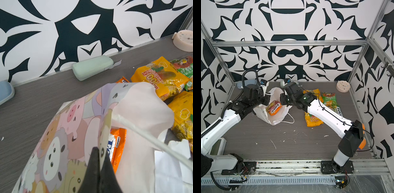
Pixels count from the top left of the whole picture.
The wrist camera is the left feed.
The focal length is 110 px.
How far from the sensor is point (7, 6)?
0.296 metres

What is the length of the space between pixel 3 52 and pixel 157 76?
0.547 m

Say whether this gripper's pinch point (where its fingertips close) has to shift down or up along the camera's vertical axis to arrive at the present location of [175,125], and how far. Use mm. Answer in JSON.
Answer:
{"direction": "down", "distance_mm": 33}

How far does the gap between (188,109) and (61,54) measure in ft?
1.634

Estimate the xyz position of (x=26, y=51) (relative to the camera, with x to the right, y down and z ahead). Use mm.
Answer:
(-263, -158, 405)

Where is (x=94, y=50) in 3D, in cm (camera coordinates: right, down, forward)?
(-1.0, -20.8, 51.4)

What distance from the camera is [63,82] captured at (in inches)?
18.06

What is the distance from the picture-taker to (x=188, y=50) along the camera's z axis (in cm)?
52.8

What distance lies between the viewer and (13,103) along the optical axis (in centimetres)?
41.3

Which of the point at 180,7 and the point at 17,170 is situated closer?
the point at 17,170

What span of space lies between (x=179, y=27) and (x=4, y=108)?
0.964 metres

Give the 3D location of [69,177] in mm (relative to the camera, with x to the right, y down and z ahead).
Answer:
(-25, 71, 104)

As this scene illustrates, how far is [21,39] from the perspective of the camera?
36.8 centimetres

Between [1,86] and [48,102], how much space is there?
180 mm

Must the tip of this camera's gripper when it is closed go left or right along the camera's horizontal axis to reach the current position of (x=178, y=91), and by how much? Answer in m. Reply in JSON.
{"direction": "right", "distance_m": 0.291}

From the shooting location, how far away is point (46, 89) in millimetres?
443

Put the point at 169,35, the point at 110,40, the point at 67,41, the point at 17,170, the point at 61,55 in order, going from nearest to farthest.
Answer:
the point at 17,170 → the point at 67,41 → the point at 61,55 → the point at 110,40 → the point at 169,35

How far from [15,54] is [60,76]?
17.4 cm

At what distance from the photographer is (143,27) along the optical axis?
1.721 ft

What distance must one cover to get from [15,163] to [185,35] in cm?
88.9

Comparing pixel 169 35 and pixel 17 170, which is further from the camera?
pixel 169 35

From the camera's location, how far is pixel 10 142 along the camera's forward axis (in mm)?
351

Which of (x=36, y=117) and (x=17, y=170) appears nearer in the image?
(x=17, y=170)

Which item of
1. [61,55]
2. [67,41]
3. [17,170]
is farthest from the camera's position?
[61,55]

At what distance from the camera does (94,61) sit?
0.460 meters

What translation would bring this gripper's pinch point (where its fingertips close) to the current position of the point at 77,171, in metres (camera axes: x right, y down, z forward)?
(-0.017, 0.015, 0.002)

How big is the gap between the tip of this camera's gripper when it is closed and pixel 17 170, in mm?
346
